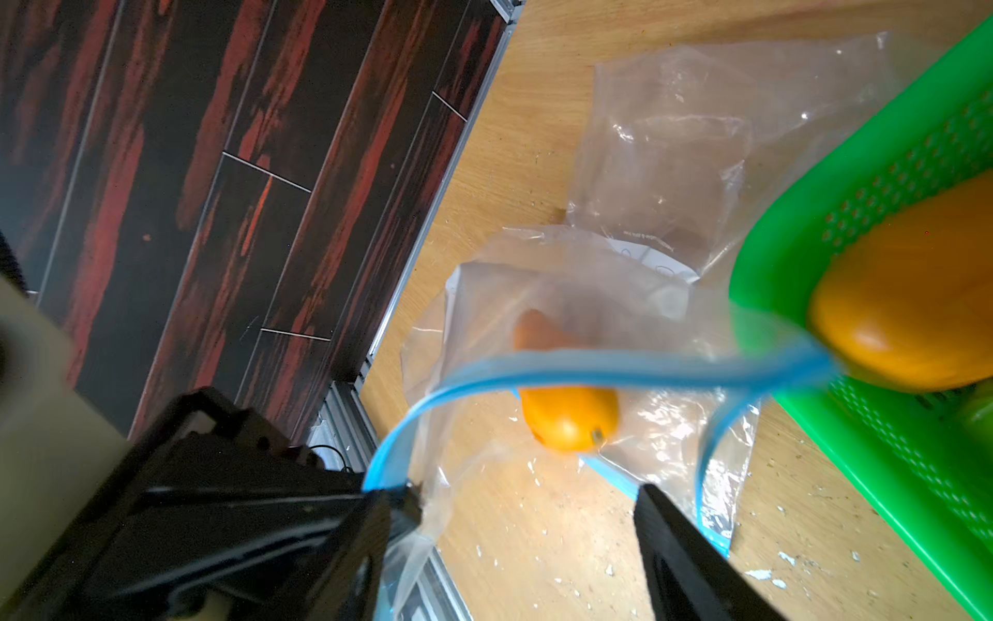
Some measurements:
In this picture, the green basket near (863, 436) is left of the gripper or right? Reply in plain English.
The side of the gripper that the green basket near (863, 436) is on is the right.
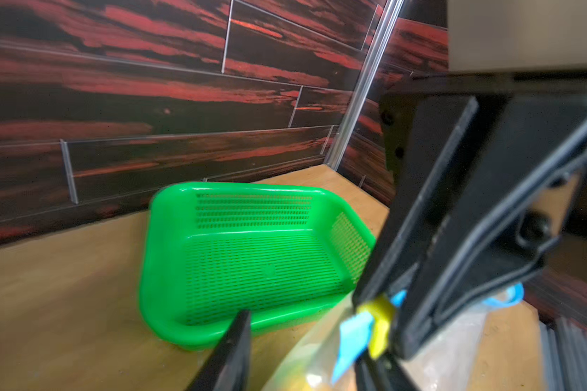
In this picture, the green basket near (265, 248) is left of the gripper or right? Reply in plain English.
The side of the gripper that the green basket near (265, 248) is on is the left.
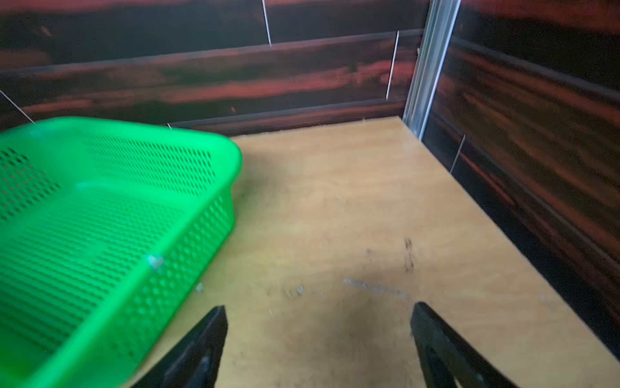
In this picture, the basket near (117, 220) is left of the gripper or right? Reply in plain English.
The side of the gripper that the basket near (117, 220) is on is the left.
